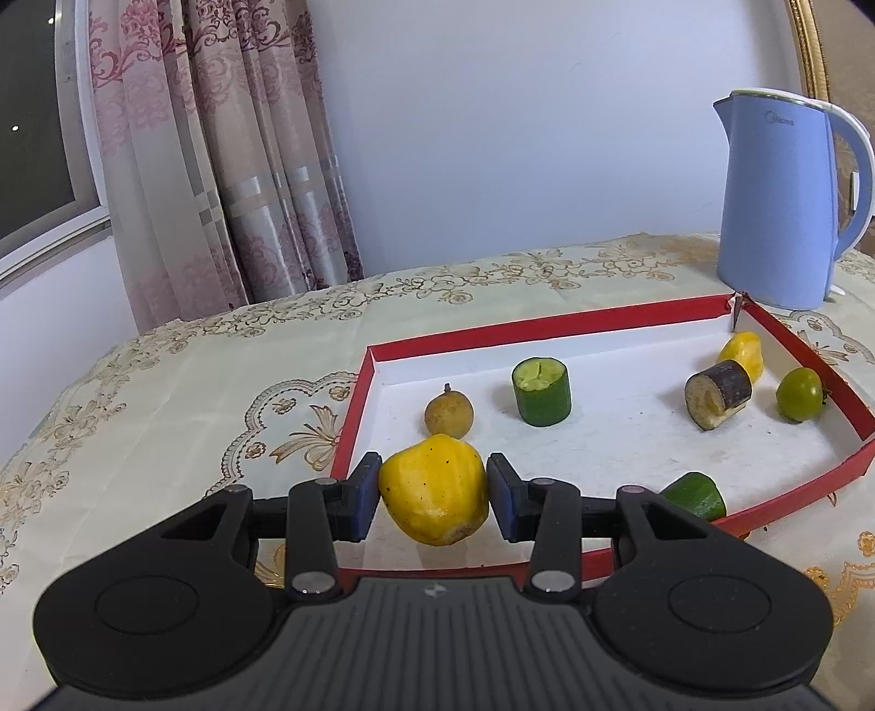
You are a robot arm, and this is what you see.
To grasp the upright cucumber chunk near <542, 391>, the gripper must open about 0.03 metres.
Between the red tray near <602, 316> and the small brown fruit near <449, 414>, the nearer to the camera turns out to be the small brown fruit.
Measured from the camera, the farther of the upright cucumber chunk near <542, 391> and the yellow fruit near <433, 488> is the upright cucumber chunk.
